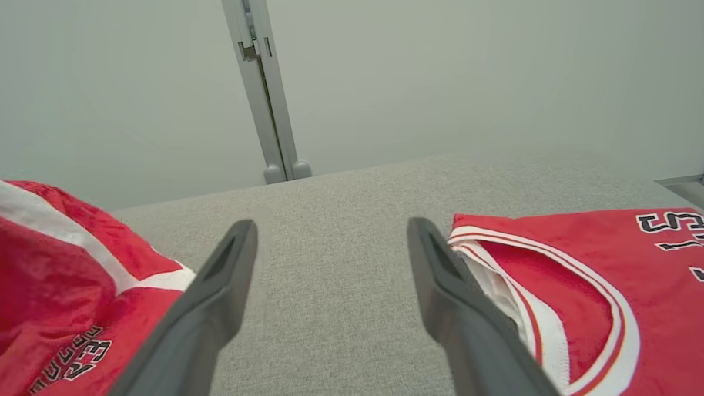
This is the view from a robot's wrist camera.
- measured depth of the spot at pixel (661, 192): 414mm
- camera range to the spot at pixel (394, 31): 728mm
- viewer distance to the spot at pixel (336, 221): 397mm
- depth to the spot at pixel (182, 365): 64mm
- sensor-to-spot at pixel (303, 105) distance: 786mm
- the spot at pixel (495, 125) depth value: 849mm
